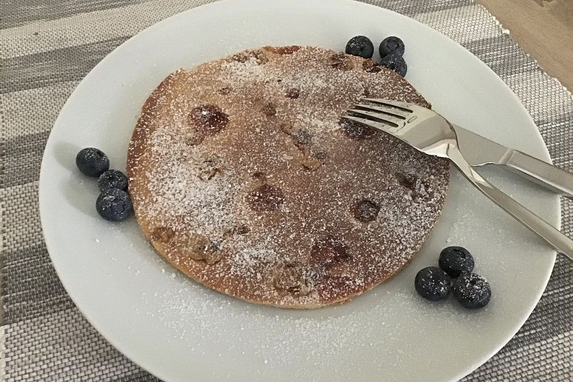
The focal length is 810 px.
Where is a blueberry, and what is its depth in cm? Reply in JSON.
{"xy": [114, 205], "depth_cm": 40.5}
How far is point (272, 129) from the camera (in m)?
0.444
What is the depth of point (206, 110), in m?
0.449
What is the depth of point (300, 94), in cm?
46.0
